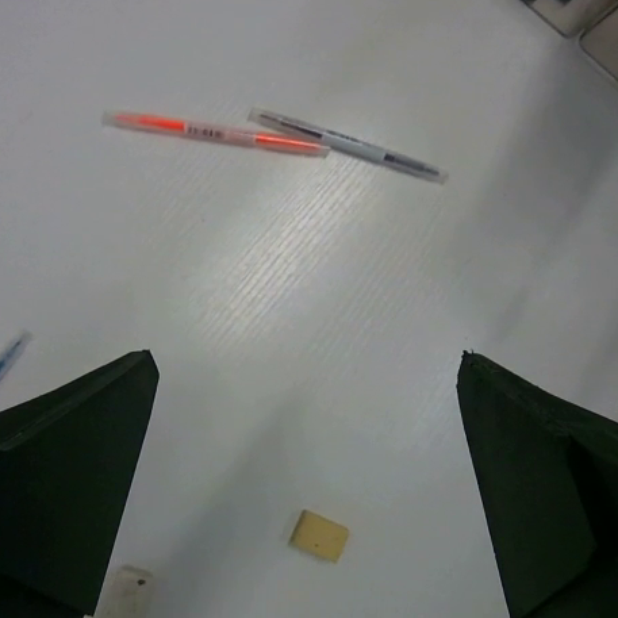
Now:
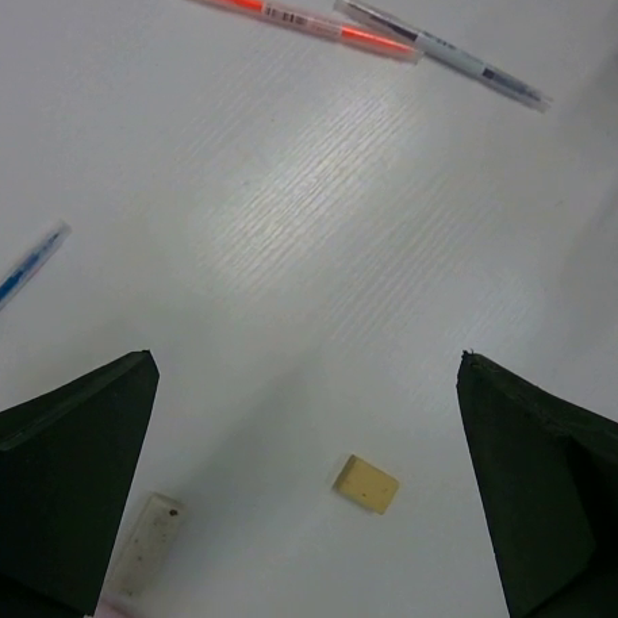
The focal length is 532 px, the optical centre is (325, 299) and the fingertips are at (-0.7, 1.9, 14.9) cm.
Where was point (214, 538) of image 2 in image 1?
[182, 602]
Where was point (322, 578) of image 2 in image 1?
out of view
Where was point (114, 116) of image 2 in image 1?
[61, 233]
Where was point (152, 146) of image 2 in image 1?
[97, 255]
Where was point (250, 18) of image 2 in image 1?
[174, 137]
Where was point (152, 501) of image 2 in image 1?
[121, 573]
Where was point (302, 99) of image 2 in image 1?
[226, 199]
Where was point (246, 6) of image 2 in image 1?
[170, 128]
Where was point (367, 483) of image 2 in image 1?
[319, 534]
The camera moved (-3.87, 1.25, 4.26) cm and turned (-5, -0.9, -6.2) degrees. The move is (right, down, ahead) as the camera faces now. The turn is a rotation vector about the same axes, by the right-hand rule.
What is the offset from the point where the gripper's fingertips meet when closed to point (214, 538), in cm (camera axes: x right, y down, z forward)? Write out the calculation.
In image 1: (182, 602)
Lens distortion: small
Without the rotation = (182, 602) rotated by (5, 0.9, 6.2) degrees = (169, 527)
Shift in x = 169 − 214 = -45 px
Pixels from centre = 169 − 325 = -156 px
Depth = (focal length × move right − pixels from centre × move ahead) ÷ shift = (532 × (-3.87) − (-156) × 4.26) ÷ (-45) = (-2058.84 − (-664.56)) ÷ (-45) = -1394.28 ÷ (-45) = 31.0 cm
Right of the camera ≈ -6.6 cm
Down from the camera ≈ 14.1 cm
Offset = (right, down, depth) − fingertips = (-6.6, 14.1, 31.0) − (-0.7, 1.9, 14.9) = (-5.9, 12.2, 16.1) cm
Would the fingertips close on that exact spot? no
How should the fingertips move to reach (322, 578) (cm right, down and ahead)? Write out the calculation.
In image 1: out of view, so can't triangulate
Estimated depth ≈ 32.0 cm
Right of the camera = (x − centre x) × depth ÷ focal length = (322 − 325) × 32.0 ÷ 532 = -0.2 cm
Down from the camera = (y − centre y) × depth ÷ focal length = (578 − 299) × 32.0 ÷ 532 = 16.8 cm
Offset = (right, down, depth) − fingertips = (-0.2, 16.8, 32.0) − (-0.7, 1.9, 14.9) = (0.5, 14.9, 17.1) cm
Would the fingertips close on that exact spot? no
